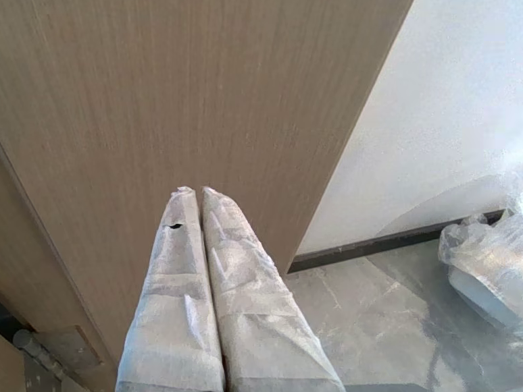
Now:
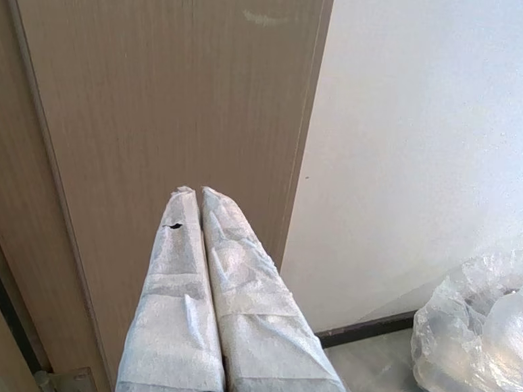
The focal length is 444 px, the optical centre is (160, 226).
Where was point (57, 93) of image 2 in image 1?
out of view
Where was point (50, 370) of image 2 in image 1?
[32, 330]
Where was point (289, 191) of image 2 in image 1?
[337, 143]
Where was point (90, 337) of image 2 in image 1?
[75, 301]
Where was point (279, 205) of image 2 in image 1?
[320, 163]
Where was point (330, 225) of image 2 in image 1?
[357, 139]
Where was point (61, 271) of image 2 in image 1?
[28, 247]
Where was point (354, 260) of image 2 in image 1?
[376, 174]
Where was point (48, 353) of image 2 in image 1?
[27, 318]
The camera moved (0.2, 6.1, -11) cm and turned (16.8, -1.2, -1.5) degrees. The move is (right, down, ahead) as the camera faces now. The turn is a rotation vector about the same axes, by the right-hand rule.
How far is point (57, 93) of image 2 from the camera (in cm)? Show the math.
In image 1: out of view, so can't triangulate
Estimated depth ≈ 27.9 cm
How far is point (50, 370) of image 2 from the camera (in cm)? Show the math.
In image 1: (32, 330)
Lens distortion: small
Corrected for the turn = (32, 330) rotated by (-16.8, 1.2, 1.5) degrees = (22, 477)
Disparity in y = 477 − 370 = 107 px
Pixels from centre = 477 − 226 = 251 px
Depth = (focal length × move down − pixels from centre × move ahead) / disparity = (444 × 6.1 − 251 × (-11)) / 107 = (2708.4 − (-2761)) / 107 = 5469.4 / 107 = 51.1 cm
